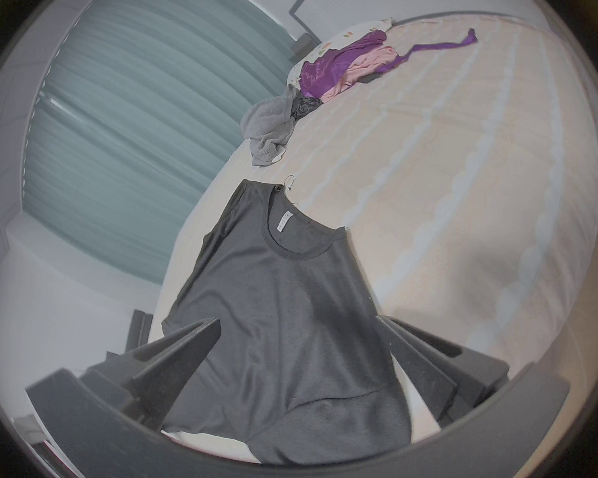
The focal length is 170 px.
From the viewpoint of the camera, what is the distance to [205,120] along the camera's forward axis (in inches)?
44.63

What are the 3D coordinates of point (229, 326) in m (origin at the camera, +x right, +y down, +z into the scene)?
(-0.101, 0.129, 0.220)

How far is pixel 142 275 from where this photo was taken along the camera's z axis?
1828 millimetres

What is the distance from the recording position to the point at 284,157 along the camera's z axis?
365mm

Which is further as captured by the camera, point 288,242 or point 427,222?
point 288,242

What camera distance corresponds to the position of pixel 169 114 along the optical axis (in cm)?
97.2

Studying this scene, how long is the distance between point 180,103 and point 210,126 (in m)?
0.337

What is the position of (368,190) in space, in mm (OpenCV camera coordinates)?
(75, -52, 173)

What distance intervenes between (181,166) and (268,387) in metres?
1.763

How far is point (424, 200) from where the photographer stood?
125 millimetres

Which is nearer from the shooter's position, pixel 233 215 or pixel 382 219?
pixel 382 219

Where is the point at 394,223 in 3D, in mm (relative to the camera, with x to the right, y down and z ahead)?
(84, -13, 137)

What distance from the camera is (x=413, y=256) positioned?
0.381ft

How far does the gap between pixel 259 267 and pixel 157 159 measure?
1.708 metres

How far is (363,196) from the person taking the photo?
17.4 cm

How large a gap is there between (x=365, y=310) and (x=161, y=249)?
240.3 cm

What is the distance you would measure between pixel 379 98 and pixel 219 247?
448mm

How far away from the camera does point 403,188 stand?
0.144 meters

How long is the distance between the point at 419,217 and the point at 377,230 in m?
0.039

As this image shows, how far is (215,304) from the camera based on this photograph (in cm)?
27.5

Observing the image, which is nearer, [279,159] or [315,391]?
[315,391]

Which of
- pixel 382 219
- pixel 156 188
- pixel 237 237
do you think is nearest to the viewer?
pixel 382 219

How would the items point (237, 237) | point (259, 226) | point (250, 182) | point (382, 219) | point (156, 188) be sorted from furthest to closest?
1. point (156, 188)
2. point (250, 182)
3. point (237, 237)
4. point (259, 226)
5. point (382, 219)
